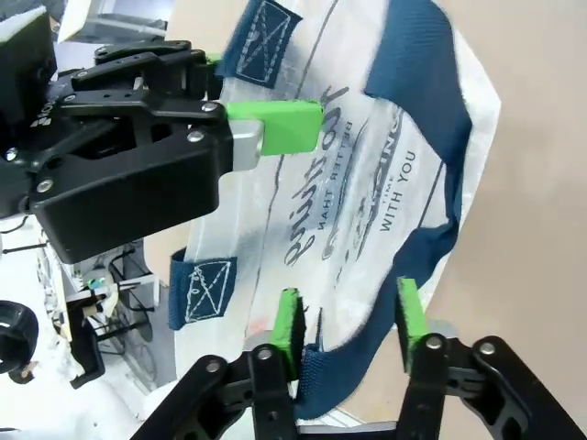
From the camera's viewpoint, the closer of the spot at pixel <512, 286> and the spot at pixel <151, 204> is the spot at pixel <151, 204>.
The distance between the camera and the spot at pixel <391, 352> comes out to 13.3 inches.
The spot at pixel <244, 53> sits 5.6 inches from the camera.
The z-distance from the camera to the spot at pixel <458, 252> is 11.8 inches.
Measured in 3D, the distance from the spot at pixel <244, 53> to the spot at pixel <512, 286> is 11.7 inches.
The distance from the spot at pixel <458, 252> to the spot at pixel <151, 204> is 11.2 inches.
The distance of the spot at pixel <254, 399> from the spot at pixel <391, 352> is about 11.8 inches.
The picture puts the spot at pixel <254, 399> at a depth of 3.1 inches.
